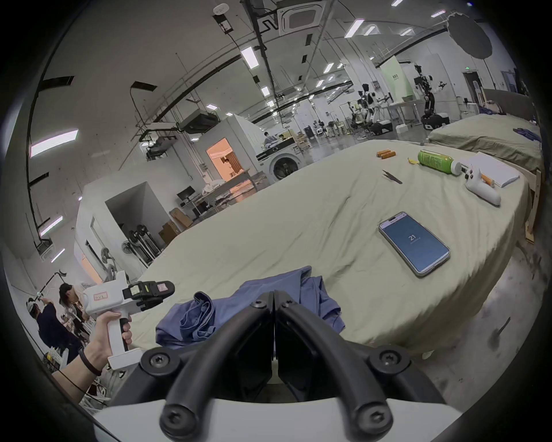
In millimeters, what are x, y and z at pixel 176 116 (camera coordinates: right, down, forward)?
(-4362, -4552, 5291)

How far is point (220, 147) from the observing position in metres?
6.739

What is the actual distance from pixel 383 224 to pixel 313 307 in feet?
0.718

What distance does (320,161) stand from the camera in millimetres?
1087

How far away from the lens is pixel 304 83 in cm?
667.1

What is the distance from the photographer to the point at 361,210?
1.250ft

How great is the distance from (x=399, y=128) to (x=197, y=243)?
466.3cm

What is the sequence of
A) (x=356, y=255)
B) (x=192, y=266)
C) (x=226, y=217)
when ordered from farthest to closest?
1. (x=226, y=217)
2. (x=192, y=266)
3. (x=356, y=255)

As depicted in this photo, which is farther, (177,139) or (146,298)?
(177,139)

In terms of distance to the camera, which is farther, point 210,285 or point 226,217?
point 226,217

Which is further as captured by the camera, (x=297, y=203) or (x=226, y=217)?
(x=226, y=217)

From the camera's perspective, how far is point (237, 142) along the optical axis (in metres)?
6.478

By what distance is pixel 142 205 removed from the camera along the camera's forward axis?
4.925m

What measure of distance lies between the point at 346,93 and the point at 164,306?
31.395ft

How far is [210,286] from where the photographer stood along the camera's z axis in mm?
434

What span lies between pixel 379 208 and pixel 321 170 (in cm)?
60.2

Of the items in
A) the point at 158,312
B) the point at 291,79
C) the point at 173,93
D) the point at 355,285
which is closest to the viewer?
the point at 355,285

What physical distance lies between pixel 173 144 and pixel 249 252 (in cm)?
772.7

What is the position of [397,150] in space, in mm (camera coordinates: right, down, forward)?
(576, -334, 591)

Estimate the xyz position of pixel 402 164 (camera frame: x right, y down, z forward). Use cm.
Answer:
(46.4, -20.7, 45.9)

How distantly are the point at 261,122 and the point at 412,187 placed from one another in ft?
29.200

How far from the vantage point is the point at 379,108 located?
332.7cm

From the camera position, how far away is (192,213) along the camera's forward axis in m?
6.156
